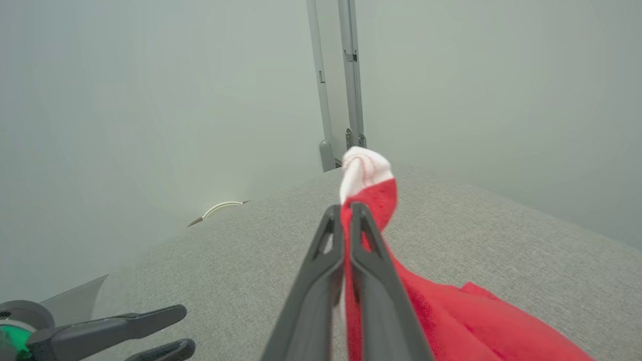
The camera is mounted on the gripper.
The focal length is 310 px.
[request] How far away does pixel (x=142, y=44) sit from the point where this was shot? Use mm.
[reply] About 661 mm from the camera.
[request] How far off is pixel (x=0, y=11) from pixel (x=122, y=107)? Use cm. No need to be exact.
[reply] Around 24 cm.
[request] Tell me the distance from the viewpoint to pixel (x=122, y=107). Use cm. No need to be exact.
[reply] 69 cm.
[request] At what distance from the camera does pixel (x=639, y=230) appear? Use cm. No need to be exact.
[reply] It's 47 cm away.
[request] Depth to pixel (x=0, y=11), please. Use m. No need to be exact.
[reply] Maybe 0.54 m.
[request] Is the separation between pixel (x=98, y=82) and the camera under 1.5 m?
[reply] yes
